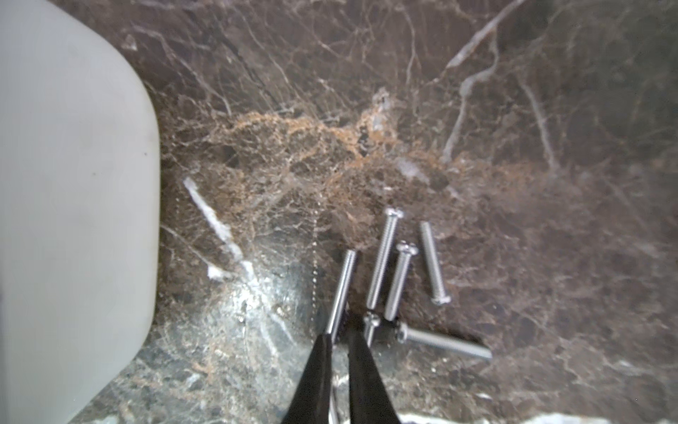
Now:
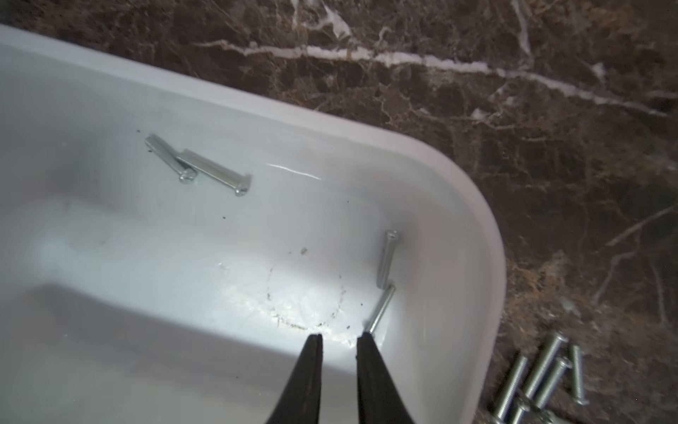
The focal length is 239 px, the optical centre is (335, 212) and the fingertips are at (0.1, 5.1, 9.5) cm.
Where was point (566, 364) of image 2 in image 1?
[409, 250]
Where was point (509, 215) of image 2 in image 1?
[297, 50]
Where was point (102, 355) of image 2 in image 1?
out of view
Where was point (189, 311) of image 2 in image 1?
out of view
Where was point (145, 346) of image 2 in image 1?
out of view
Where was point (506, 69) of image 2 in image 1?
out of view
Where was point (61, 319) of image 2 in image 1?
out of view
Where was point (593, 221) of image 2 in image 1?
[422, 32]
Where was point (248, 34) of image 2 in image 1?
out of view
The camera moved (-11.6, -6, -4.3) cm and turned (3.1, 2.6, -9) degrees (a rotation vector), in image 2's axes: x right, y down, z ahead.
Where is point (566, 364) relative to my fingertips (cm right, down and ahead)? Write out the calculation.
Same point in image 1: (409, 250)
Lens distortion: small
Corrected for the turn = (409, 250) rotated by (-3.1, -2.6, 9) degrees = (390, 273)
Disparity in x = 390 - 566 = -176 px
Pixels from centre = 390 - 335 = 55 px
Depth = (focal length * move right - pixels from centre * move ahead) / disparity = (239 * (-11.6) - 55 * (-4.3)) / (-176) = (-2772.4 - (-236.5)) / (-176) = -2535.9 / (-176) = 14.4 cm
Right of the camera: about 14.0 cm
Down from the camera: about 8.6 cm
Offset = (right, down, depth) - fingertips = (14.0, 8.6, 14.4) - (0.1, 5.1, 9.5) = (13.9, 3.5, 4.9) cm
Would the fingertips close on that exact spot? no
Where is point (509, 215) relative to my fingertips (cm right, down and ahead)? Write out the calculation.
Same point in image 1: (297, 50)
Lens distortion: small
Corrected for the turn = (297, 50) rotated by (-3.1, -2.6, 9) degrees = (312, 63)
Disparity in x = 312 - 509 = -197 px
Pixels from centre = 312 - 335 = -23 px
Depth = (focal length * move right - pixels from centre * move ahead) / disparity = (239 * (-11.6) - (-23) * (-4.3)) / (-197) = (-2772.4 - 98.9) / (-197) = -2871.3 / (-197) = 14.6 cm
Right of the camera = (x - centre x) * depth / focal length = (509 - 335) * 14.6 / 239 = 10.6 cm
Down from the camera = (y - centre y) * depth / focal length = (215 - 212) * 14.6 / 239 = 0.2 cm
Offset = (right, down, depth) - fingertips = (10.6, 0.2, 14.6) - (0.1, 5.1, 9.5) = (10.5, -4.9, 5.1) cm
Would the fingertips close on that exact spot? no
